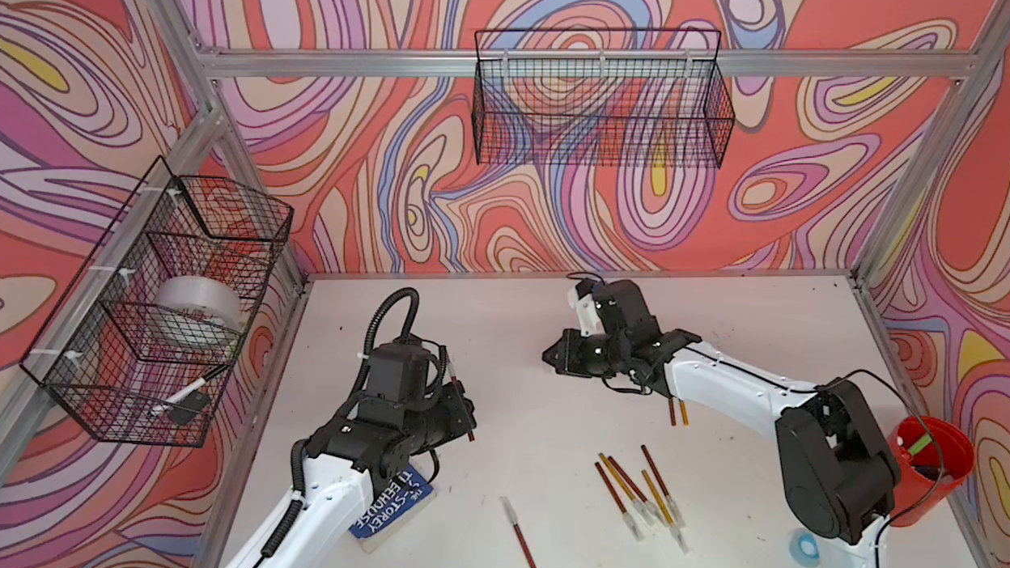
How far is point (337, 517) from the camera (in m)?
0.51
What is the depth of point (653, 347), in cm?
73.8
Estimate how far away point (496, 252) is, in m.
1.22
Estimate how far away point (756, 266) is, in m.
1.26
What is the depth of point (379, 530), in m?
0.86
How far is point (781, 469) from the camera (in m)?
0.57
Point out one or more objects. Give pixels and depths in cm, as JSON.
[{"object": "red knife", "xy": [675, 510], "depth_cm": 90.6}, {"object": "yellow knife centre group", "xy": [601, 456], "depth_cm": 96.7}]
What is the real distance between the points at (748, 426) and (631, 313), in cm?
21.3
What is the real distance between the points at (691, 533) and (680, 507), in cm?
4.2
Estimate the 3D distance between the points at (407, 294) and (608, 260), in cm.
66.6
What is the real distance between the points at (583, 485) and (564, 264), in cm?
49.9
